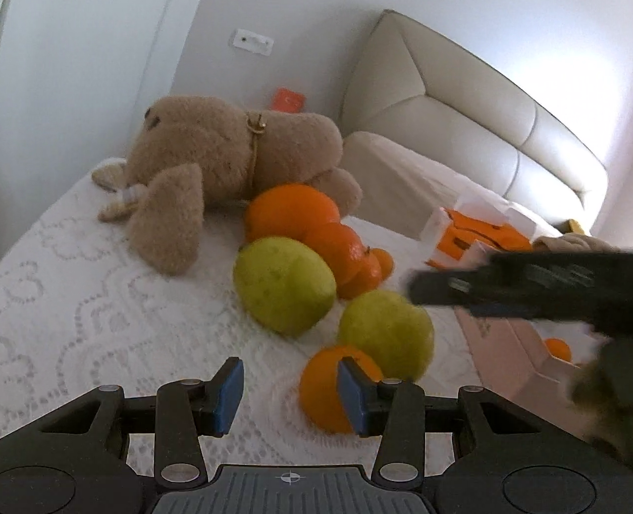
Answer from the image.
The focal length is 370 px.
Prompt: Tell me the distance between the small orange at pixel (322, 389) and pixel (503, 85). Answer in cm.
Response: Roughly 182.5 cm.

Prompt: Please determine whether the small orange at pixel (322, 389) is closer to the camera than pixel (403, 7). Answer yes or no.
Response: Yes.

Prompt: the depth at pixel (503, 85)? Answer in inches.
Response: Roughly 58.5 in.

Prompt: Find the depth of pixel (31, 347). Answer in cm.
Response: Roughly 14.2 cm.

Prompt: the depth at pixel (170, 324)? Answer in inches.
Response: Roughly 8.0 in.

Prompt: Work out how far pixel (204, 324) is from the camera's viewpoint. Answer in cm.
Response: Roughly 21.6 cm.

